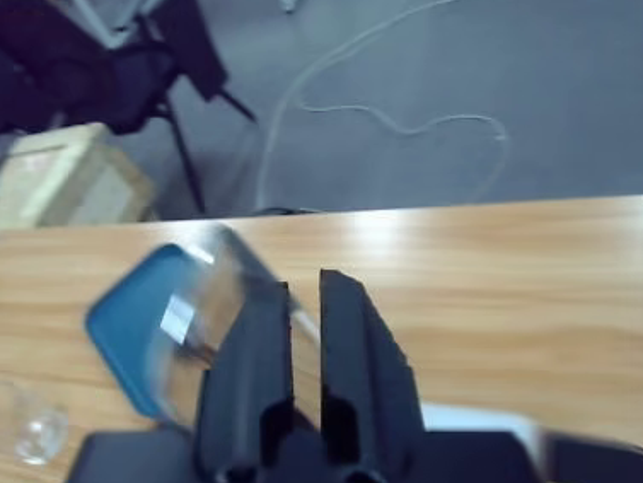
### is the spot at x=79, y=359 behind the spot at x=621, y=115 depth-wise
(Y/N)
N

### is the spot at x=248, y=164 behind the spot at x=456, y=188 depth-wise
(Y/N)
Y

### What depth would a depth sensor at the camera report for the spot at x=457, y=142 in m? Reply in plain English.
The spot at x=457, y=142 sits about 1.78 meters away.

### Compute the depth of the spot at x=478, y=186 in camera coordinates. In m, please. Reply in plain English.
The spot at x=478, y=186 sits about 1.62 meters away.

